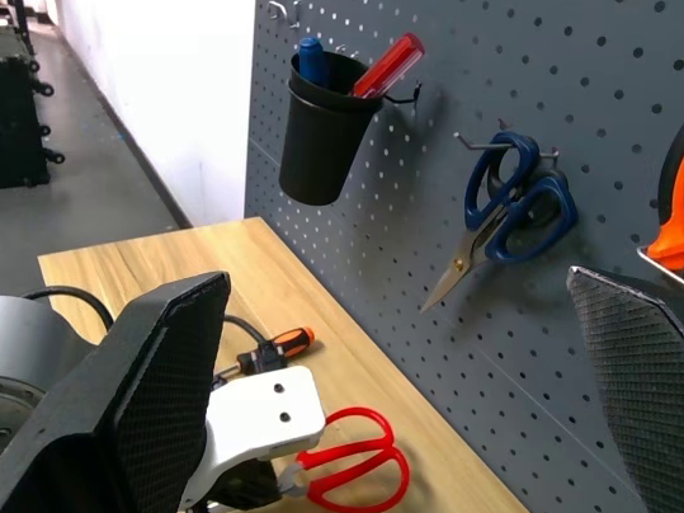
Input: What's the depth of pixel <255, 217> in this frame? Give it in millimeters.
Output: Its depth is about 749 mm.
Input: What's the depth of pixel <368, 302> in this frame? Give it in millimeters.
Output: Its depth is about 602 mm.
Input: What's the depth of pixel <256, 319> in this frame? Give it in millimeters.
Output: Its depth is about 574 mm.
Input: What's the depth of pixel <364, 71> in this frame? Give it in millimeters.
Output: Its depth is about 448 mm.
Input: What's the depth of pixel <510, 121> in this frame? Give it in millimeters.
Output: Its depth is about 368 mm.
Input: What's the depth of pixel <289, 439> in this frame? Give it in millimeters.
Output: Its depth is about 295 mm.
